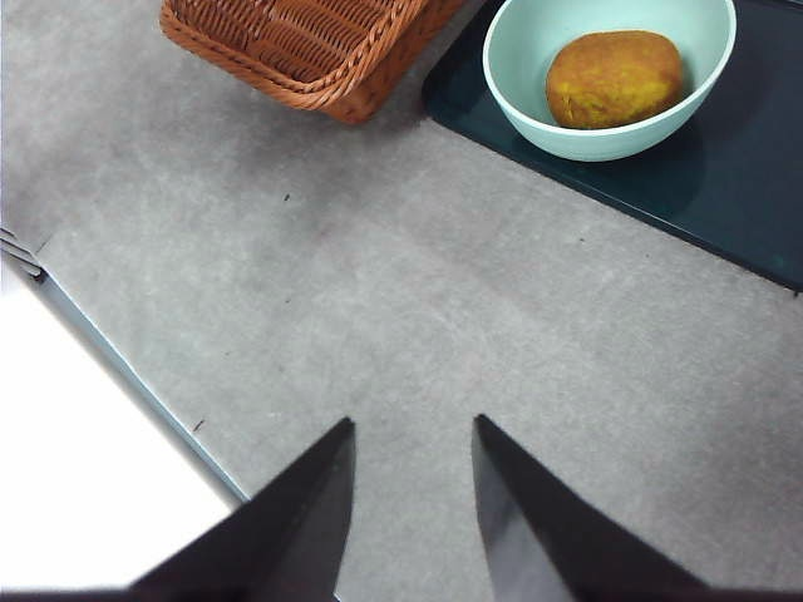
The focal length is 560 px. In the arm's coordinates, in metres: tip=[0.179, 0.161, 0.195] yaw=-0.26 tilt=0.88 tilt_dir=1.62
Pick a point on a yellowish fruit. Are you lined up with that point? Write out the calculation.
Yellowish fruit: at (614, 78)
Where the gripper would land, going straight down: (533, 511)
Error right in the image ≈ 0.064 m
Error up in the image ≈ 0.198 m
Image right, in the arm's axes = (cos(yaw), sin(yaw)) = (cos(-0.26), sin(-0.26)) = (0.966, -0.257)
Image up, in the arm's axes = (-sin(yaw), cos(yaw)) = (0.257, 0.966)
Move = error right × image right + error up × image up = 0.064 × (0.966, -0.257) + 0.198 × (0.257, 0.966) = (0.113, 0.175) m
Goal = tip + move = (0.179, 0.161) + (0.113, 0.175) = (0.292, 0.336) m
Length of the move = √(0.113² + 0.175²) = 0.208 m
Lined up (within 0.02 m)? 0.208 ≥ 0.02, so no
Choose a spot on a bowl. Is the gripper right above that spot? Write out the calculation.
Bowl: at (611, 139)
Where the gripper would land, going straight down: (533, 511)
Error right in the image ≈ 0.058 m
Error up in the image ≈ 0.161 m
Image right, in the arm's axes = (cos(yaw), sin(yaw)) = (cos(-0.26), sin(-0.26)) = (0.966, -0.257)
Image up, in the arm's axes = (-sin(yaw), cos(yaw)) = (0.257, 0.966)
Move = error right × image right + error up × image up = 0.058 × (0.966, -0.257) + 0.161 × (0.257, 0.966) = (0.097, 0.141) m
Goal = tip + move = (0.179, 0.161) + (0.097, 0.141) = (0.276, 0.302) m
Length of the move = √(0.097² + 0.141²) = 0.171 m
Lined up (within 0.02 m)? 0.171 ≥ 0.02, so no
